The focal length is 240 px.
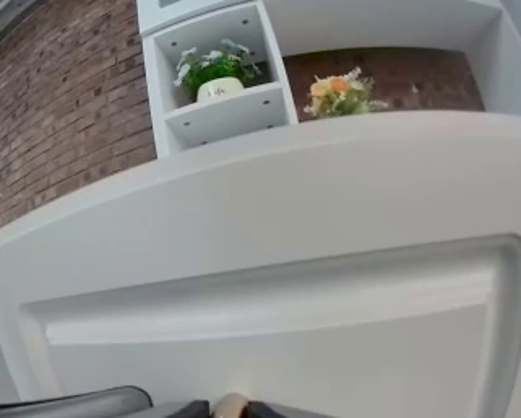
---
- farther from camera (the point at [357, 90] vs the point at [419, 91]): the point at [419, 91]
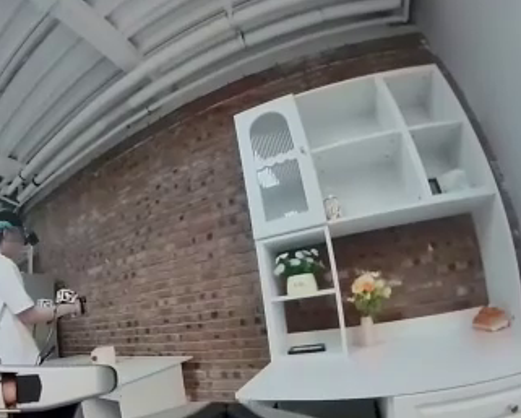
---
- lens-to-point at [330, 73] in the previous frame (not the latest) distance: 82.5 centimetres
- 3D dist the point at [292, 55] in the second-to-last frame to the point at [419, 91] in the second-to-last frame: 44.4 centimetres
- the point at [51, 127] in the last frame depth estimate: 197.7 centimetres
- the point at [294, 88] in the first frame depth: 82.6 centimetres
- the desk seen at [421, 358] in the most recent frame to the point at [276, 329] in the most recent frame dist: 53.9 centimetres
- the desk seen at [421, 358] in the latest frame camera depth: 59.8 centimetres
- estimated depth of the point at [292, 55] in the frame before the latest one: 83.0 centimetres
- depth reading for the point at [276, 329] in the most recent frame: 90.9 centimetres
